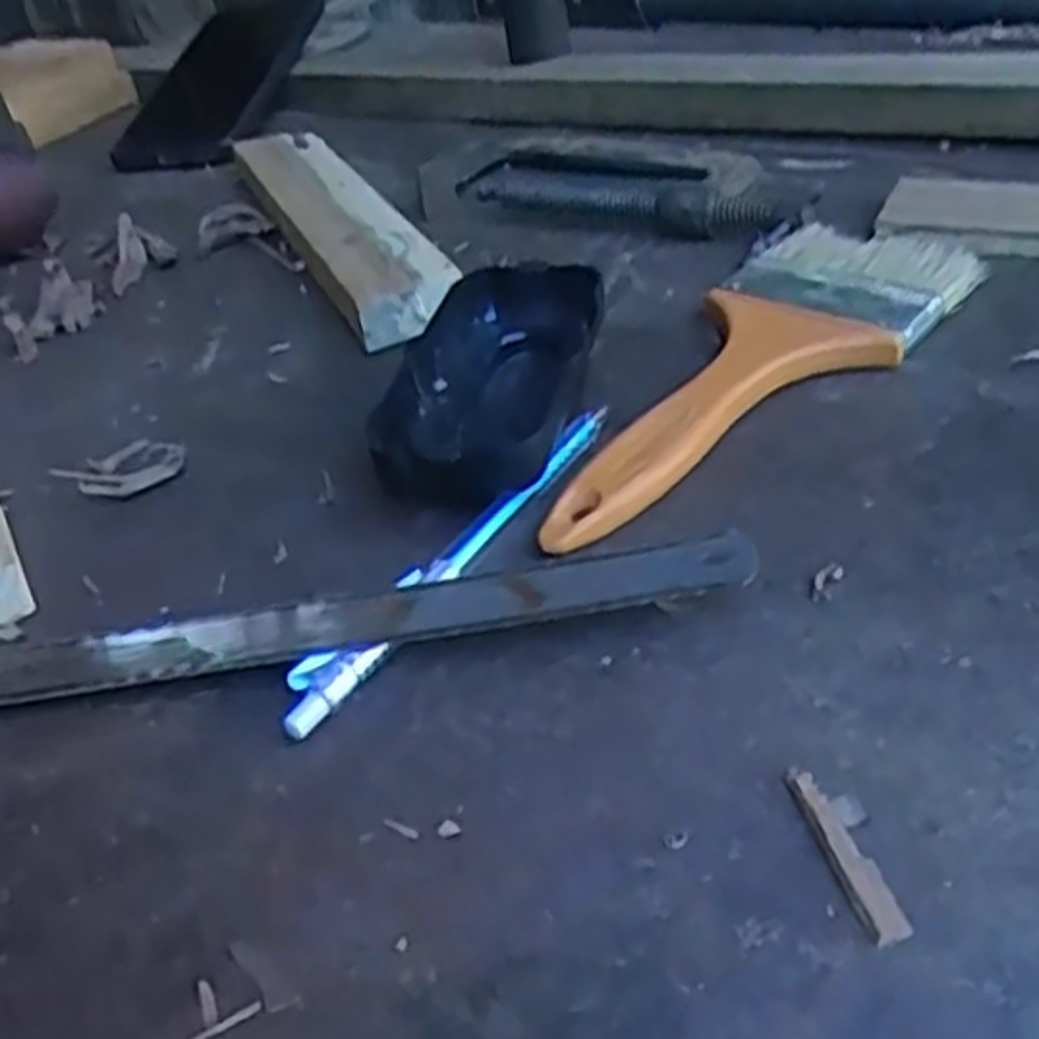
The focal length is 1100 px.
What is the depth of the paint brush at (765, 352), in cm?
34.1
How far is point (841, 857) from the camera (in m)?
0.206
